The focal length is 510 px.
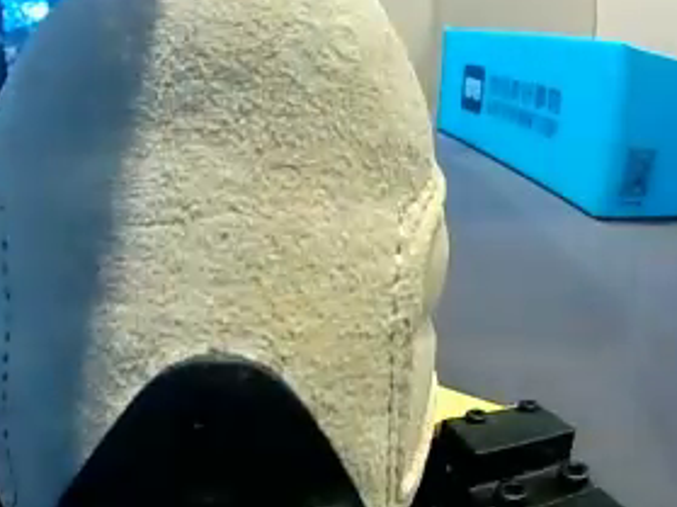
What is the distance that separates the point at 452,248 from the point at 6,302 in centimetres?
27.5

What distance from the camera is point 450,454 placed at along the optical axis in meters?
0.09

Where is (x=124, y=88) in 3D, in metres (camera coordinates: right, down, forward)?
(-0.028, -0.022, 0.062)

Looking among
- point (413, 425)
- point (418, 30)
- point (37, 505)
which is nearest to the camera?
point (37, 505)

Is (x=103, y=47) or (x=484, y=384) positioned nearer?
(x=103, y=47)

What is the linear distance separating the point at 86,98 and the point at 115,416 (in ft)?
0.14

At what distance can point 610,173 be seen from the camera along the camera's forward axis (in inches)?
14.89

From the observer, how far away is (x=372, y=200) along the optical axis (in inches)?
2.93

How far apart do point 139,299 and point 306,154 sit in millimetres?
30

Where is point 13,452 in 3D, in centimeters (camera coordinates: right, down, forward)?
(-4.6, 3.2, 6.1)

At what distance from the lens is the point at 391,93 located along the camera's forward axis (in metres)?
0.08

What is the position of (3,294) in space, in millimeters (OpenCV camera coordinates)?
(-47, 7, 62)

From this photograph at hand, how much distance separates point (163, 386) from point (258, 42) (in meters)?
0.05

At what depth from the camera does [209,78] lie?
2.53 inches

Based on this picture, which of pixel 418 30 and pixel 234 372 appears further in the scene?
pixel 418 30

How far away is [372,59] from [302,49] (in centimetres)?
1.2

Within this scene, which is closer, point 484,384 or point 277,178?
point 277,178

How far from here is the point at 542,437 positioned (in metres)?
0.08

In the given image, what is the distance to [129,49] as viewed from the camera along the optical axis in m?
0.06

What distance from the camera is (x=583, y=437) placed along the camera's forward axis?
16.2 centimetres

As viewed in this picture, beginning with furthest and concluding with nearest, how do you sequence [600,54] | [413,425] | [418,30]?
1. [418,30]
2. [600,54]
3. [413,425]

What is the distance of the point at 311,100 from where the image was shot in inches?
2.73
